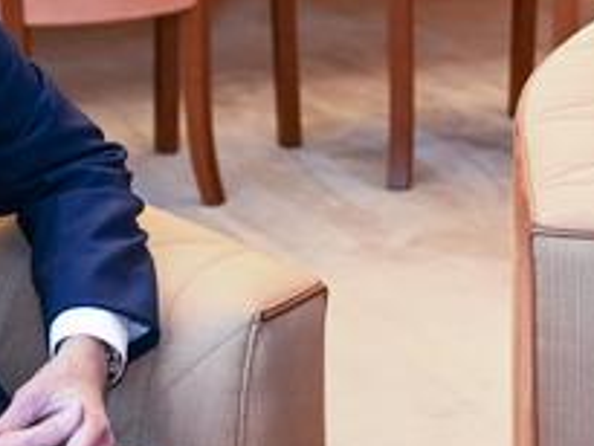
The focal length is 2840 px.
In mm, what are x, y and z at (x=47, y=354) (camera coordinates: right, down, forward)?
(-245, 130, 2810)

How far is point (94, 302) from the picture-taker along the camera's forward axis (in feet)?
8.77

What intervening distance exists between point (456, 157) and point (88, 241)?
2825 mm

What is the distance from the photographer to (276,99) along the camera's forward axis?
18.6 feet

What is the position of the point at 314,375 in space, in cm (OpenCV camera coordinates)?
(2, 15, 275)

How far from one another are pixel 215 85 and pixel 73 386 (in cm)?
350

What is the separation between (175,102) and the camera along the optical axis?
5.56 metres

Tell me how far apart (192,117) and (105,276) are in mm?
2581

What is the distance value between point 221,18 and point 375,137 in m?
1.07

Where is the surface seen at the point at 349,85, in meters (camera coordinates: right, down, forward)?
(0.11, -0.29, 6.06)

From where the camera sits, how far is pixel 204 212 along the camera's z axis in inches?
206

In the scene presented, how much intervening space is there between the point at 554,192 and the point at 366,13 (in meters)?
3.76

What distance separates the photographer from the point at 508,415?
418cm

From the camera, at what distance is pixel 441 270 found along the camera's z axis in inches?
191

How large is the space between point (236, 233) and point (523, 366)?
208 centimetres

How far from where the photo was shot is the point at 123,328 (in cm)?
268

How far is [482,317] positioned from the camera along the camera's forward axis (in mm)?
4610

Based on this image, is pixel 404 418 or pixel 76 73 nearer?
pixel 404 418

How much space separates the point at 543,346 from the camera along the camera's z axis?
2.94 meters
